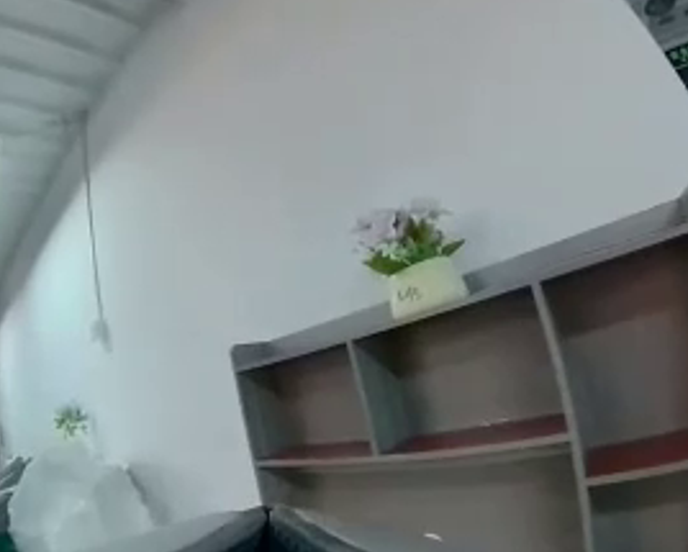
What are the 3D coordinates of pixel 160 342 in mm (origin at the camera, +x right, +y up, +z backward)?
(-638, -227, -1238)

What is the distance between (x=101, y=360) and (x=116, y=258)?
49.7 cm

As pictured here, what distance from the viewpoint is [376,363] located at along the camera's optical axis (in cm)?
70.8

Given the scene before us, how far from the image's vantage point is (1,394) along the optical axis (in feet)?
9.90

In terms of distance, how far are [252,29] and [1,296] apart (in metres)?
3.77

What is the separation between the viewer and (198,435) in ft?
3.61

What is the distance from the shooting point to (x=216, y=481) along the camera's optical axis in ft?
3.42

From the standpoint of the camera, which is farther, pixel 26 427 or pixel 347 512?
pixel 26 427

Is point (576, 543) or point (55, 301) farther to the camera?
point (55, 301)

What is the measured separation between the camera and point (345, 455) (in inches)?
27.19

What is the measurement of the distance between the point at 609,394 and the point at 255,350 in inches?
27.89

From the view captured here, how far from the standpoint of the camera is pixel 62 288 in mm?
1857

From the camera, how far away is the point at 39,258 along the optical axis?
2.17m

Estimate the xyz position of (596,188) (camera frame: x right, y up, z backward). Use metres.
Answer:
(0.407, 0.145, -0.588)

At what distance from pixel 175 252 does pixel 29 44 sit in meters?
1.31

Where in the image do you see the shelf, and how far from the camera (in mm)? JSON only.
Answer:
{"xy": [545, 419], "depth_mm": 584}

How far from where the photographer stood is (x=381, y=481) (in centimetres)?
74.7

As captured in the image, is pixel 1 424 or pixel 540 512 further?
pixel 1 424
